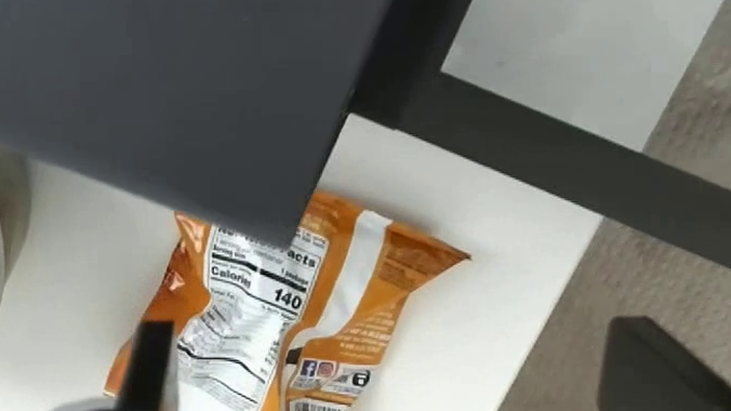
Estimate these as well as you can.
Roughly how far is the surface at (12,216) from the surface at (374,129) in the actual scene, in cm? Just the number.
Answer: 16.4
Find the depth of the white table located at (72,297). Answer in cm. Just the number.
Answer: 37.5
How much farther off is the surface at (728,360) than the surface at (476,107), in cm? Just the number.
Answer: 98.0
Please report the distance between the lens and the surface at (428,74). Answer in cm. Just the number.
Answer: 32.9
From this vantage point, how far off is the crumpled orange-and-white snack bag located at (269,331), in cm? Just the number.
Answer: 33.8
